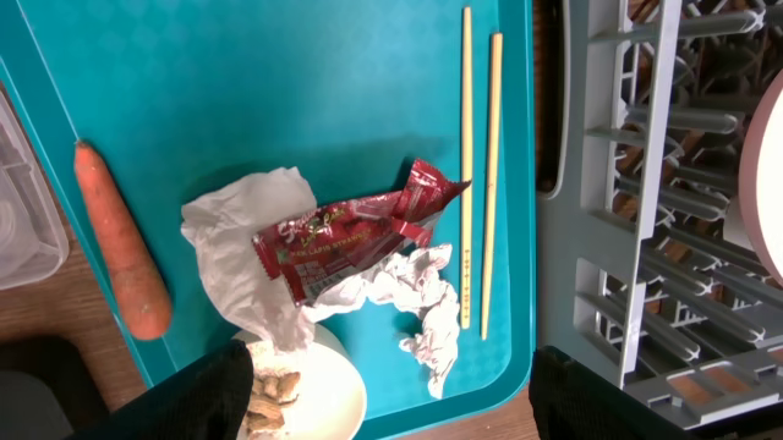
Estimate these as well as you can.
Please report the distance between the fingertips and the white tissue @ (270, 197).
Options: 40 cm | 18 cm
18 cm
Quick check: fingertips to the shiny red snack wrapper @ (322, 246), along the approach axis, how far?
Options: 15 cm | 9 cm | 6 cm
15 cm
Should the gripper go up or down in the onboard camera view so it's aimed squarely at the teal tray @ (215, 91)?
Options: down | up
up
Find the left/right offset of the carrot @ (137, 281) relative to the tips of the gripper.
Options: left by 16 cm | right by 16 cm
left by 16 cm
how far forward along the tool axis is the carrot relative to the finger tips
Options: 25 cm | 88 cm | 13 cm | 47 cm
13 cm
How far ahead of the fingertips is the teal tray, measured along the gripper's pointing direction?
Options: 18 cm | 83 cm | 39 cm
18 cm
Compute the lateral displacement of the teal tray from the center of the fingertips.
Options: right by 11 cm | left by 11 cm
left by 11 cm
